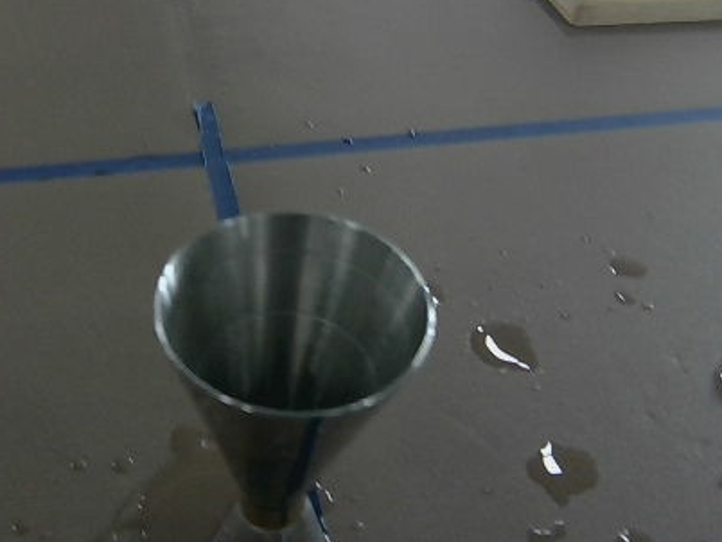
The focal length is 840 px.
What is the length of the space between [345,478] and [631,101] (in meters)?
0.258

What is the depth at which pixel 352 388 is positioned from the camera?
0.539 ft

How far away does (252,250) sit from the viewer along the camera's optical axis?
0.525 ft

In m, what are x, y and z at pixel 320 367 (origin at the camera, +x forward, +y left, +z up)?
(0.169, 0.008, -0.019)

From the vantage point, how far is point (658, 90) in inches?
16.77

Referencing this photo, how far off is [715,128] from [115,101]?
282mm

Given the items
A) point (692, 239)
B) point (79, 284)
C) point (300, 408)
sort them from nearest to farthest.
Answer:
1. point (300, 408)
2. point (79, 284)
3. point (692, 239)

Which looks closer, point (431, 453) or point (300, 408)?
point (300, 408)

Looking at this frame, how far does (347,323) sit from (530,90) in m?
0.283

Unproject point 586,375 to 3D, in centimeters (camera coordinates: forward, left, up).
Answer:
(29.1, -7.6, -3.5)

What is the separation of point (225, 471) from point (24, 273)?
0.353 feet

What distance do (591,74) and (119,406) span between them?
0.294 m

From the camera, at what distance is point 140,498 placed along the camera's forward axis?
0.783 feet

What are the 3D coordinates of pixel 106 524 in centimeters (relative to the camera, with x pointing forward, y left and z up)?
(23.2, 7.1, -7.1)

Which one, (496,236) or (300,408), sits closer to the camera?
(300,408)

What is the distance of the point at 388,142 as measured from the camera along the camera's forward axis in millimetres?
370

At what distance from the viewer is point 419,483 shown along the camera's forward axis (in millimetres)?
254

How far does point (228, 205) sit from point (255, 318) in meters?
0.169

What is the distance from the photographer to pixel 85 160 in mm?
337

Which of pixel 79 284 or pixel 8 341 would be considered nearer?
pixel 8 341

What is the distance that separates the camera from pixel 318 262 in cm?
16.1

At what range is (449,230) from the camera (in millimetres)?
334

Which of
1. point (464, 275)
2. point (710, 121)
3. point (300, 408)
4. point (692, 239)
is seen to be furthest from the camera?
point (710, 121)
